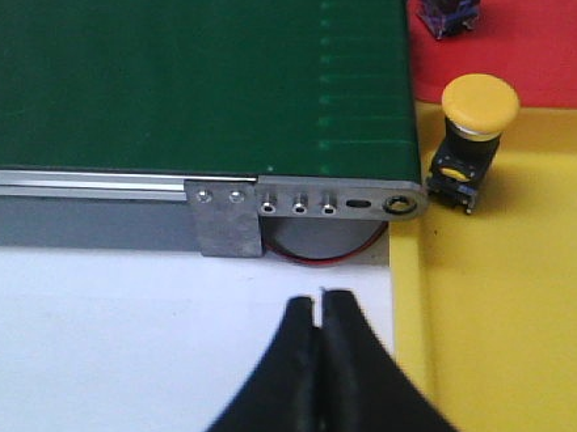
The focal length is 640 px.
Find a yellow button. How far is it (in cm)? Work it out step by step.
Location: (480, 104)
Edges: (442, 104), (518, 104)
Size in pixels = 518 - 442 = 76 px
Physical size ≈ 3.7 cm
Depth = focal length * physical size / size in pixels = 640 * 3.7 / 76 = 31.2 cm
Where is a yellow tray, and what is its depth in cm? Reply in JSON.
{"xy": [568, 313], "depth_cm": 33.4}
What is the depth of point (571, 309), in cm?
33.6
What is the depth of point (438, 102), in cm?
38.2
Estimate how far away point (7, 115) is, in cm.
31.7
